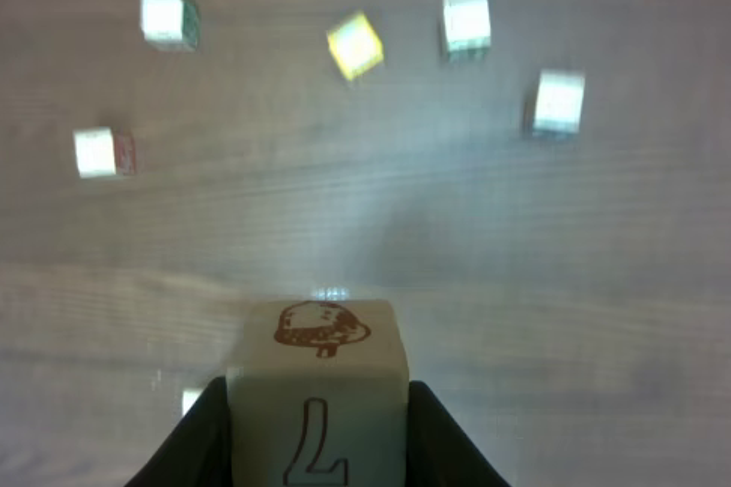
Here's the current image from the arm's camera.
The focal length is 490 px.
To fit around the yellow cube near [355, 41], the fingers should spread 0.03 m.
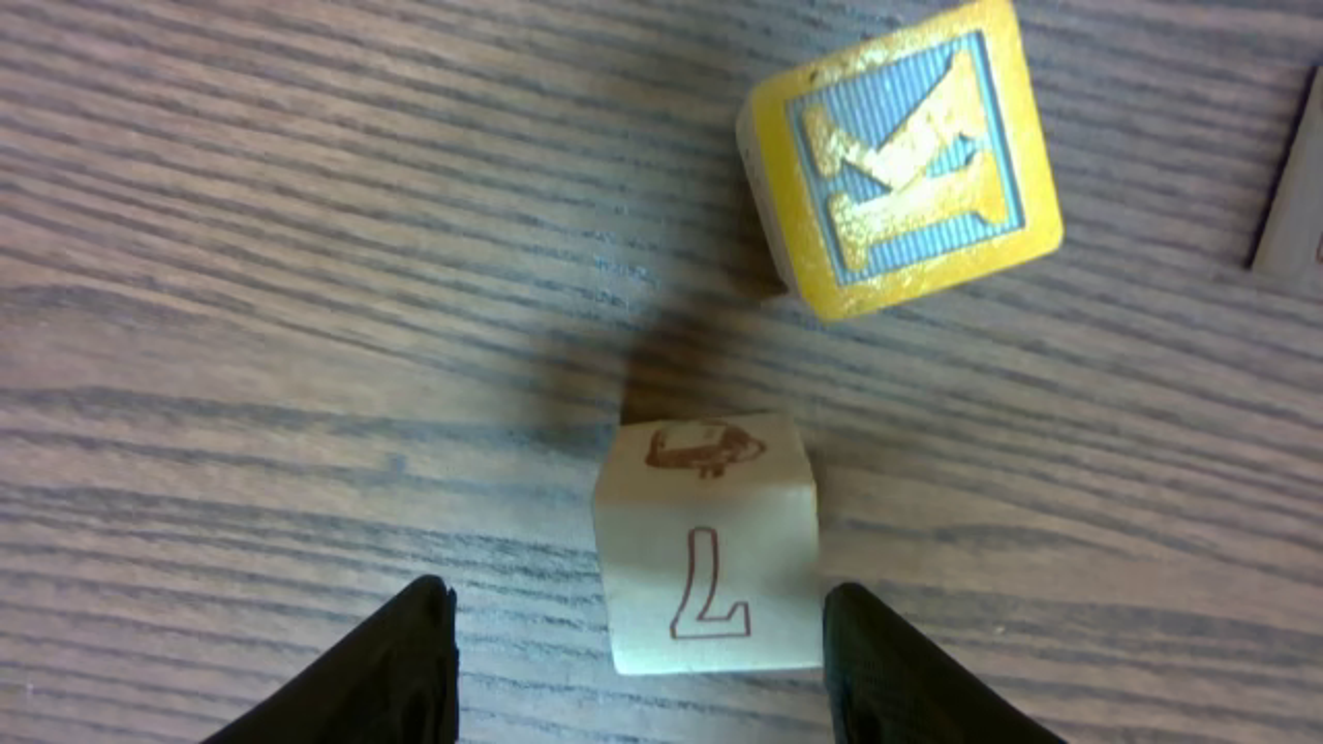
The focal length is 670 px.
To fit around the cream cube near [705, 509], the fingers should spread 0.03 m.
